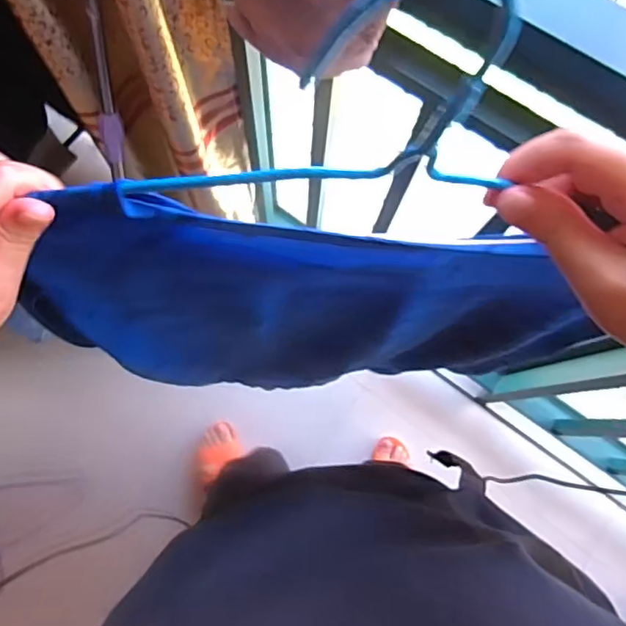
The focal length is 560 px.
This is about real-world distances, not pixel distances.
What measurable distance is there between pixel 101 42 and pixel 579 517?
1.458 meters

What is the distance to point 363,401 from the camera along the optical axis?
53.43 inches

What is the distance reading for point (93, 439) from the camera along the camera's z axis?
1396 mm

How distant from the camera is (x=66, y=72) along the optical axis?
65.5cm

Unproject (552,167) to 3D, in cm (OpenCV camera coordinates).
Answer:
(9.3, -5.8, 21.7)

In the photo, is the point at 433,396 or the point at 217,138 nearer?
the point at 217,138

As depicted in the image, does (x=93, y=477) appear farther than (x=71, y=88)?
Yes

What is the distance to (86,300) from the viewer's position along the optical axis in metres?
0.400

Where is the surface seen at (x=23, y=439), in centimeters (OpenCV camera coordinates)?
(-70.1, 29.9, 135.6)

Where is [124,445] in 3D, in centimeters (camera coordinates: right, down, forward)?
(-46.8, 32.0, 140.1)

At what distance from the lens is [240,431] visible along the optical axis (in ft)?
4.679

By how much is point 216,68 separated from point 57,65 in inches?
7.94

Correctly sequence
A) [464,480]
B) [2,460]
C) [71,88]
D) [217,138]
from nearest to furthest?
1. [464,480]
2. [71,88]
3. [217,138]
4. [2,460]

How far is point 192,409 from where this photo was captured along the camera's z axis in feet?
4.654

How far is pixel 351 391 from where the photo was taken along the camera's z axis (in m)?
1.366

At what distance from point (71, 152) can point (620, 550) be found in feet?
5.143

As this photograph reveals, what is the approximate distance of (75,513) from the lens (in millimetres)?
1350

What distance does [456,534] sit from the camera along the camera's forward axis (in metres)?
0.328

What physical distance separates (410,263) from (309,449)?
113.5cm

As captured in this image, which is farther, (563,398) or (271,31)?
(563,398)

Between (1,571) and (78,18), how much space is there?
120.0 centimetres

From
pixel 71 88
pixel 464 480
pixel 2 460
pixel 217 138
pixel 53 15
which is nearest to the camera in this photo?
pixel 464 480

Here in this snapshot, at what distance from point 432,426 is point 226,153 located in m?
0.802
